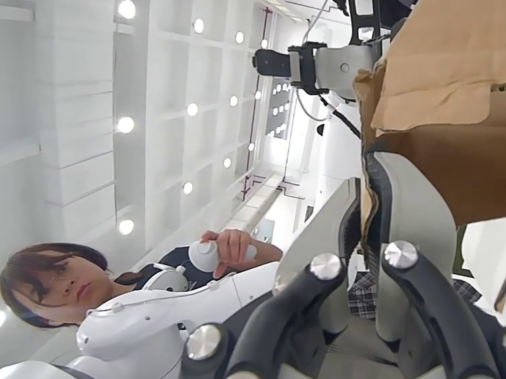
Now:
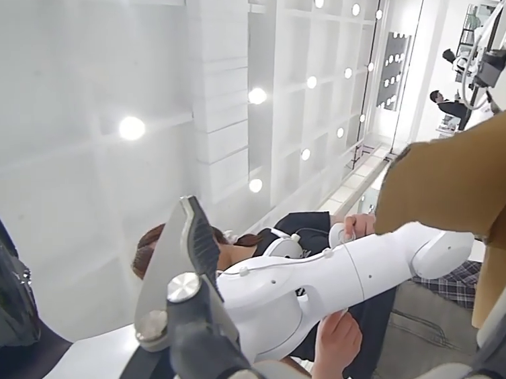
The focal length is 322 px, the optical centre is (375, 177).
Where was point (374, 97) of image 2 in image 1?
[263, 126]
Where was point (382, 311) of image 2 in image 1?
hidden
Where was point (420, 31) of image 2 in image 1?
hidden
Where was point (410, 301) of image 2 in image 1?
hidden
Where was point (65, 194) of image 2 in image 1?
out of view
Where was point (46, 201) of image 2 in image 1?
out of view
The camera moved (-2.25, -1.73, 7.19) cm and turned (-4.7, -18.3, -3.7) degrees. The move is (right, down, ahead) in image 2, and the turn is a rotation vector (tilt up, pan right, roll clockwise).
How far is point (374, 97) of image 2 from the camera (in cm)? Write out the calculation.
Same point in image 1: (263, 126)
Lens distortion: small
Without the rotation = (263, 126) rotated by (4.7, 18.3, 3.7) degrees = (373, 98)
Disparity in x = 373 - 374 = -1 px, too small to triangulate
Depth ≈ 685.2 cm
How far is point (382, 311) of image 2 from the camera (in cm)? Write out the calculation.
Same point in image 1: hidden, so can't triangulate
Depth ≈ 60.9 cm
